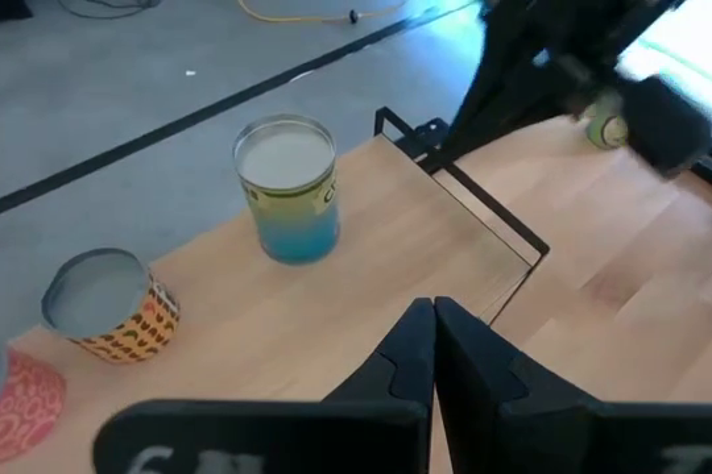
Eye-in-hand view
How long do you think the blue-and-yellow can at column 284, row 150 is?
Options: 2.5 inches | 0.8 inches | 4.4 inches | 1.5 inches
4.4 inches
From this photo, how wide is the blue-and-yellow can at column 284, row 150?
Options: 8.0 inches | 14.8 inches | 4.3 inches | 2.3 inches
2.3 inches
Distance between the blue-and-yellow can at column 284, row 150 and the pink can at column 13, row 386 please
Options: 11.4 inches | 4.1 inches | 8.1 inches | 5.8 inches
8.1 inches
